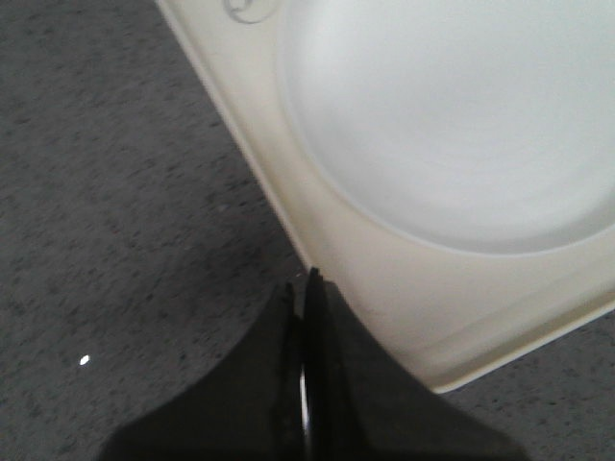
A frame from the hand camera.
**Say which is more distant from the camera: the surface at x=353, y=148 or the surface at x=380, y=426.**
The surface at x=353, y=148

**Where along the depth axis is the surface at x=330, y=155, counting from the camera, in cm? Roughly is fine.**
23 cm

**How far is it from the surface at x=330, y=155 over to the surface at x=186, y=411, in cm? Roughly is fine.**
17 cm

**what is distance of the surface at x=130, y=260 to the camera
[cm] Roughly is fine.**
23 cm

**In this picture, how far from the camera is the surface at x=36, y=296, in cm? Roughly is fine.**
23 cm

**Which object, the surface at x=37, y=343 or the surface at x=186, y=411, has more distance to the camera?**
The surface at x=37, y=343

**The surface at x=130, y=260 to the surface at x=37, y=343, how far, in cm? Roughly is fine.**
6 cm

**In three-dimensional space, how far apart are the surface at x=36, y=296 and the surface at x=380, y=426, in cm? Roughly is fine.**
22 cm

